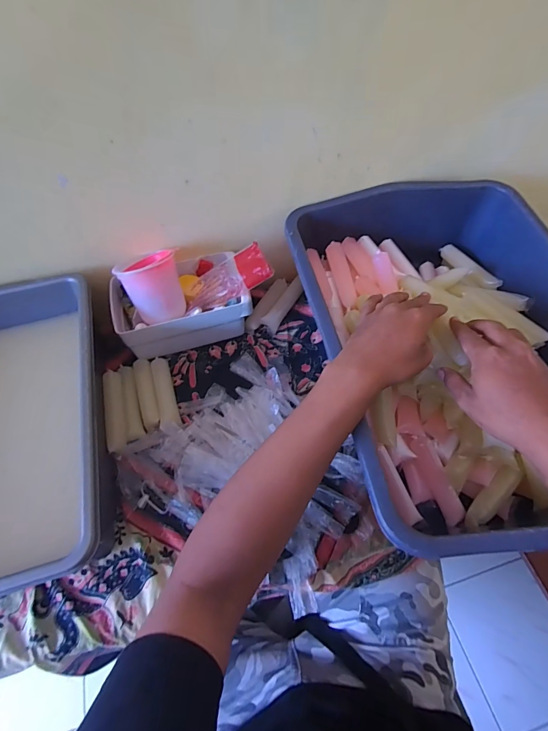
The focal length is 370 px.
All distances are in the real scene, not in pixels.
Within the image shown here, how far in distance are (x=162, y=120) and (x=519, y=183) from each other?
1.949 ft

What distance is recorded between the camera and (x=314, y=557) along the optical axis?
1.414ft

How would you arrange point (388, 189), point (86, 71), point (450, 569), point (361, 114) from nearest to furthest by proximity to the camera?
point (86, 71)
point (361, 114)
point (388, 189)
point (450, 569)

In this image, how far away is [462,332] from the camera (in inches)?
16.01

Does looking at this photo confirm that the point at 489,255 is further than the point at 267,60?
Yes

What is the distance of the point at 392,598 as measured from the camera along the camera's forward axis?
501 millimetres

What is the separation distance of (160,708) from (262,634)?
1.039ft

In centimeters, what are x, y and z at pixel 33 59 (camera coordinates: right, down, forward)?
(-22.8, -29.0, 34.8)

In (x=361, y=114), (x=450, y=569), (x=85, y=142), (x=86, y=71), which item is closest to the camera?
(x=86, y=71)

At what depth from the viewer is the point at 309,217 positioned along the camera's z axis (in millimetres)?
551

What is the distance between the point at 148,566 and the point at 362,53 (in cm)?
63.1

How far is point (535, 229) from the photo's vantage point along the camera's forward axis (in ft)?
1.70

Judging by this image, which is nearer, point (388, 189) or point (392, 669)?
point (392, 669)

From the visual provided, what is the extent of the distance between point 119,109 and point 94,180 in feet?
0.30

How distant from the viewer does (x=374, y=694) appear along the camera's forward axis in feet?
1.37

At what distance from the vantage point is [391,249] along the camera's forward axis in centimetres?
60.3

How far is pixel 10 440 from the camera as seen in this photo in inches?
21.12

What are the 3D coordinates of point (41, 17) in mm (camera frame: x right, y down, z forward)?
(-209, -312, 329)

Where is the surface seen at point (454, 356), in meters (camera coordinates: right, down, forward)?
(0.211, -0.011, 0.430)

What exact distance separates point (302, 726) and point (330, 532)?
203mm

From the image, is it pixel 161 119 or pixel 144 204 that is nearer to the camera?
pixel 161 119

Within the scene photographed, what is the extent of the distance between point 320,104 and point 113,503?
1.806 ft

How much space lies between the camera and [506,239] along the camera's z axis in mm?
559
